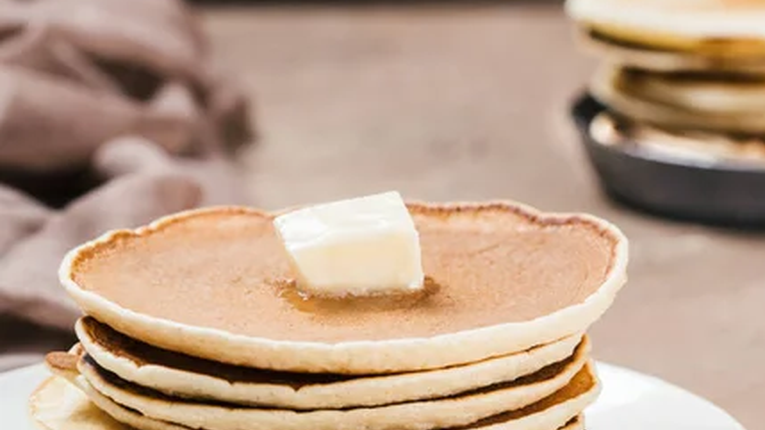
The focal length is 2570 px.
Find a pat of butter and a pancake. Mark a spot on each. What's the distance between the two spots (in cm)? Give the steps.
Pat of butter: pixel (353, 247), depth ≈ 50.3 cm
Pancake: pixel (403, 332), depth ≈ 48.1 cm
Offset in the image plane ≈ 2.0 cm
Depth offset = 50.3 − 48.1 = 2.2 cm
Distance = √(offset in the image plane² + depth offset²) = √(2.0² + 2.2²) = 3.0 cm
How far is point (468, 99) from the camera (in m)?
1.060
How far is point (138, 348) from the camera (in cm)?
48.6
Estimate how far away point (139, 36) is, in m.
0.910
